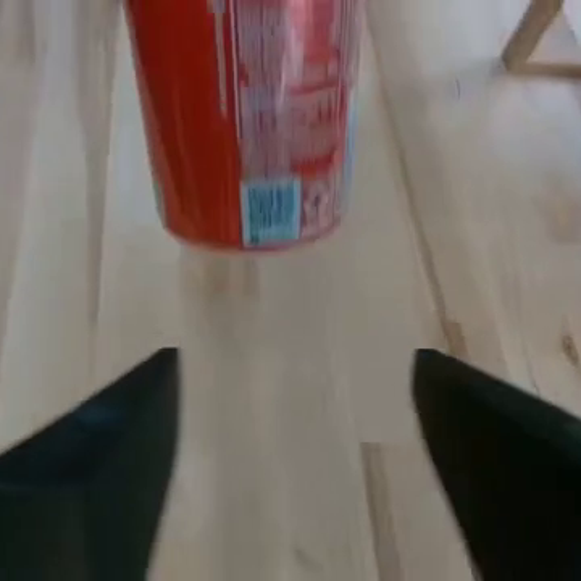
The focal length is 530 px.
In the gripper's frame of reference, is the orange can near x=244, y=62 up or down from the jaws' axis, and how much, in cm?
Shift 6.2 cm up to line up.
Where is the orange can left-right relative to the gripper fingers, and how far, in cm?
It comes to 1.5 cm to the left.
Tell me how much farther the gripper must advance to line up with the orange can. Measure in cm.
About 4.3 cm.
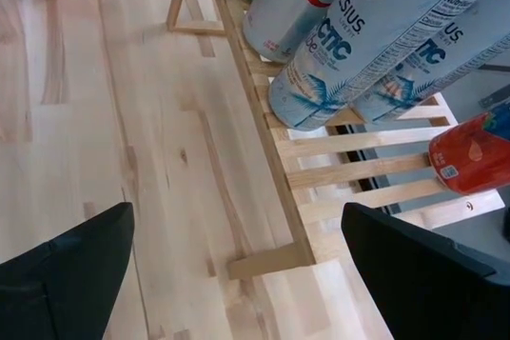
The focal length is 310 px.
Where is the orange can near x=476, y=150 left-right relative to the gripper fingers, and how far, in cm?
It comes to 20.8 cm to the right.
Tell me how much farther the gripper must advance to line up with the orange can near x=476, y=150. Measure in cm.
About 15.0 cm.
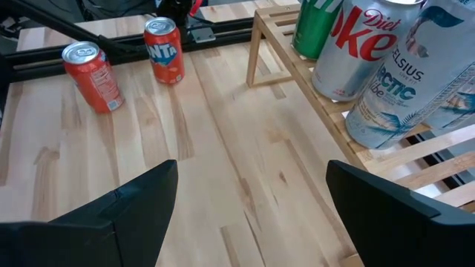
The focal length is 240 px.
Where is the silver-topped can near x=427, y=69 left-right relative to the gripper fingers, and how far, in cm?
It comes to 12.6 cm to the right.
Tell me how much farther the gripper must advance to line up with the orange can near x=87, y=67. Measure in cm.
About 28.6 cm.
